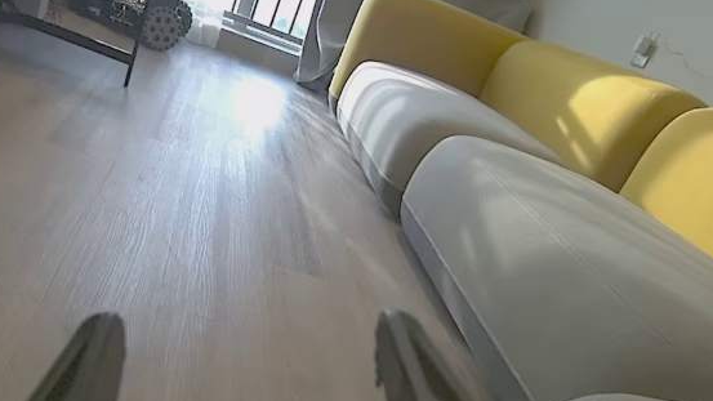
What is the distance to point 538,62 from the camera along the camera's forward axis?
2.706 m

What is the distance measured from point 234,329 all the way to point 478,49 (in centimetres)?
230.3

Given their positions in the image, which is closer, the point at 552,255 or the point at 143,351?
the point at 143,351

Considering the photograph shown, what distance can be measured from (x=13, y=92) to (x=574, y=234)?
5.051 feet

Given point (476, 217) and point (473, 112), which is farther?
point (473, 112)

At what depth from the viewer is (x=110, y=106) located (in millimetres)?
1992

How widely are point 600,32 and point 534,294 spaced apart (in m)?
2.197

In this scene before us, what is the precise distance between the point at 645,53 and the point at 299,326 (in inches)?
81.22

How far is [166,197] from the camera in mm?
1488

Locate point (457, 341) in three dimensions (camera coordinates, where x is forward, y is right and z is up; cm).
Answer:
(140.3, 21.6, -30.9)

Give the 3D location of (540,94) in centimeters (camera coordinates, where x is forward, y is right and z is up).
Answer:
(257.5, 69.0, 39.6)

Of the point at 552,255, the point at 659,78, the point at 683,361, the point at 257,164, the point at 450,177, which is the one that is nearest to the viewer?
the point at 683,361

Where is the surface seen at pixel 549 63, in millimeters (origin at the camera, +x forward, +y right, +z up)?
(2634, 738, 524)

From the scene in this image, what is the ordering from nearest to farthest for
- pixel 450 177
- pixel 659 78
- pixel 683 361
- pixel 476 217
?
pixel 683 361 < pixel 476 217 < pixel 450 177 < pixel 659 78

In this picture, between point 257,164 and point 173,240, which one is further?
point 257,164

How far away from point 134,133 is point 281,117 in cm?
97.9

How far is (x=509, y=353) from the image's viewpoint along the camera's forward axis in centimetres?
115.1

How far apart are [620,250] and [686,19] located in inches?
67.08

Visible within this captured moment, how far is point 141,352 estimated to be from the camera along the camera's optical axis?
3.016 feet

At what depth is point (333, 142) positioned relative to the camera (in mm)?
2673

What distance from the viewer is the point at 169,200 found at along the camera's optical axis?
1.494m

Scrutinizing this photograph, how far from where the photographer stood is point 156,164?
5.483ft

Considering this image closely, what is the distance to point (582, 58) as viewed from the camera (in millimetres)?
2565
